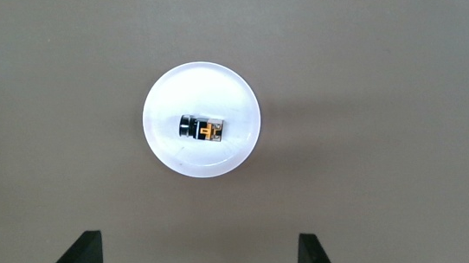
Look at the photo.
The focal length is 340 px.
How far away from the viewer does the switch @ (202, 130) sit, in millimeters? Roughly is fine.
~512 millimetres
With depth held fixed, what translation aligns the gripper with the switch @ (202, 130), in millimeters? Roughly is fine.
left: 21 millimetres, then up: 4 millimetres
